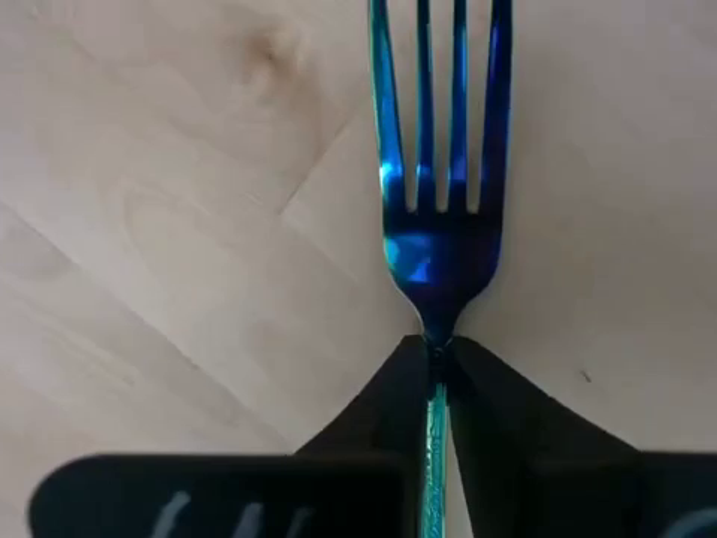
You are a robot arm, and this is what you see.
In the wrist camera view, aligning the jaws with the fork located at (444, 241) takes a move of 0 centimetres to the right and 3 centimetres up.
